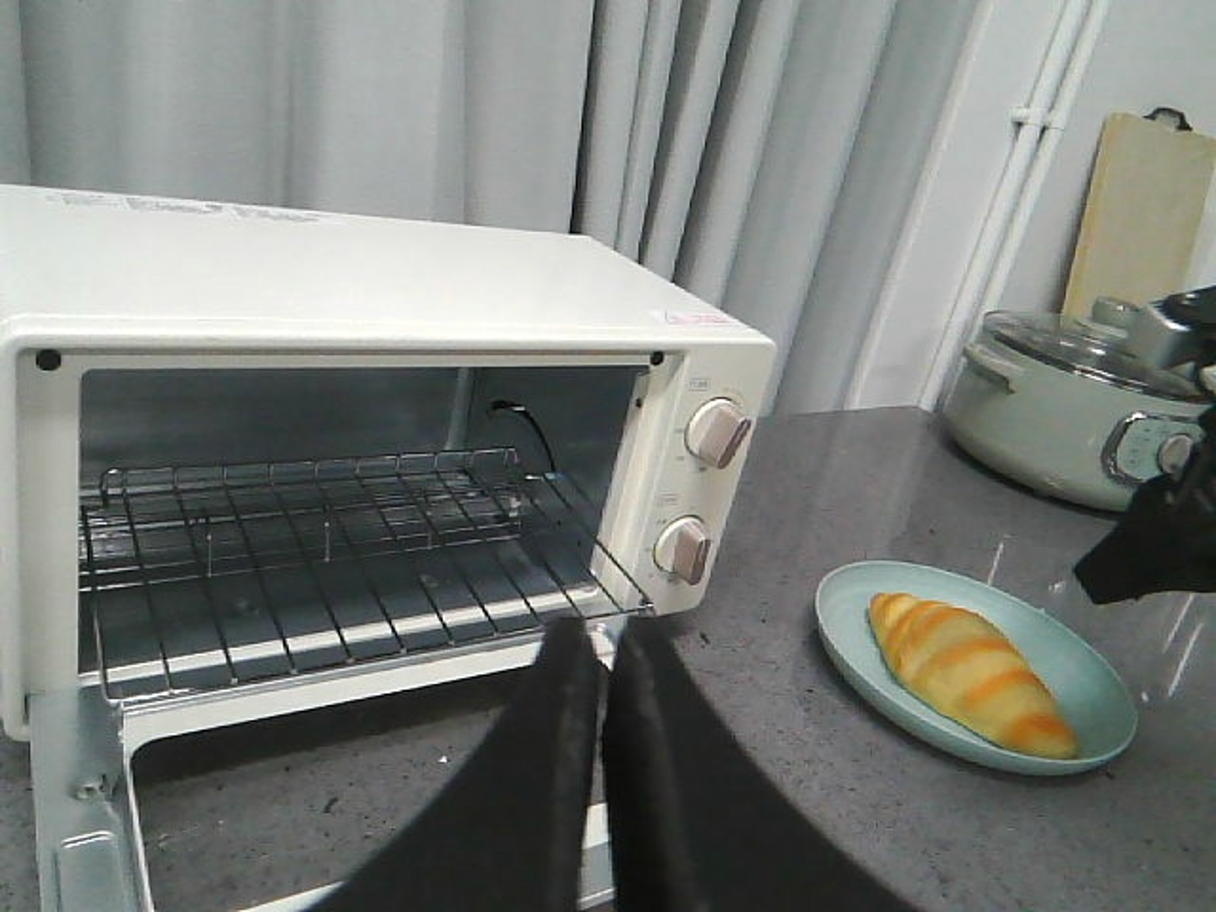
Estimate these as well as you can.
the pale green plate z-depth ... 24.4 inches.
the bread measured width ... 2.4 inches.
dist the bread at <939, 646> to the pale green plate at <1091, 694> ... 5.0 inches.
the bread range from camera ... 22.8 inches.
